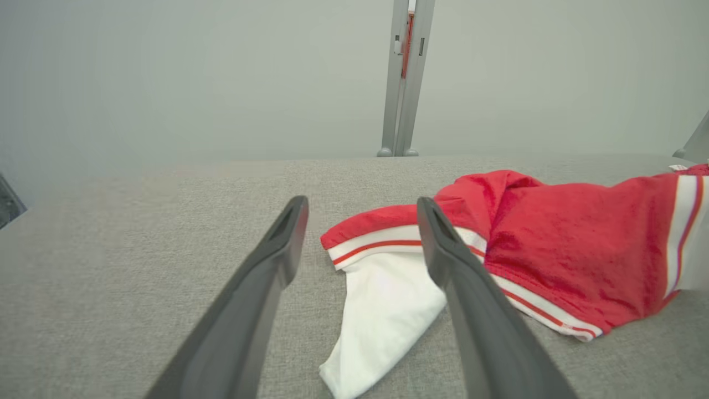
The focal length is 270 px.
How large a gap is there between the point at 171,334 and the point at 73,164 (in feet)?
2.488

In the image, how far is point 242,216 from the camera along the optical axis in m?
0.266

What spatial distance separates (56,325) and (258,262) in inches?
8.50

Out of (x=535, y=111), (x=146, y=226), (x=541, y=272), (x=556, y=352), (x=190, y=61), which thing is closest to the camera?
(x=556, y=352)

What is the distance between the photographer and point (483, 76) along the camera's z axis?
616 mm

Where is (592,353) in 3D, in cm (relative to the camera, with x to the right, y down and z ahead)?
(15.5, 10.5, 16.5)

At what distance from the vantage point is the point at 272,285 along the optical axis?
72 mm

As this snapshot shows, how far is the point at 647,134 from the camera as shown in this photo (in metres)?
0.754

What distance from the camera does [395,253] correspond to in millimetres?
192

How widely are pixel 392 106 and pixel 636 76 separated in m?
0.638

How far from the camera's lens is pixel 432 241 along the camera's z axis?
0.089 m

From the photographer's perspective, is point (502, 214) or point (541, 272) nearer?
point (541, 272)

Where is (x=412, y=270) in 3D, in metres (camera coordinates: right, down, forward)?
(0.040, 0.053, 0.179)

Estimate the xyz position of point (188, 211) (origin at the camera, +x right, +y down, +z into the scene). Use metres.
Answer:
(-0.169, 0.021, 0.275)

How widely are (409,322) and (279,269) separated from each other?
0.368 ft

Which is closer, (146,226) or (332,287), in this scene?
(332,287)

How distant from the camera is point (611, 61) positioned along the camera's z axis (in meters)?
0.622

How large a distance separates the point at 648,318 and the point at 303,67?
62.3 cm

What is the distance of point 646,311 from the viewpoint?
7.05 inches

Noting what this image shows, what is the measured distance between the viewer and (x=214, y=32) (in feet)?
1.724

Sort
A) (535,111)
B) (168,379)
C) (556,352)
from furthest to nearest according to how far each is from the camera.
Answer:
(535,111) > (556,352) > (168,379)

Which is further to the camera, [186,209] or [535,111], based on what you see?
[535,111]

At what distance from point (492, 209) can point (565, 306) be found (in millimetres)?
82
